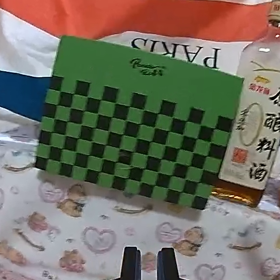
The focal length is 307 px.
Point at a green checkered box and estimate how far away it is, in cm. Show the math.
Pixel: (137, 129)
Endpoints: (44, 98), (227, 146)
Size in the image = √((227 - 44)² + (146 - 98)²) = 189 px
Actual size ≈ 17.4 cm
Distance from the camera = focal length · actual size / size in the image = 307 · 17.4 / 189 = 28.3 cm
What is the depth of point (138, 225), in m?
0.318
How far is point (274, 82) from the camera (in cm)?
30.5
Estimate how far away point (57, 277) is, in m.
0.337
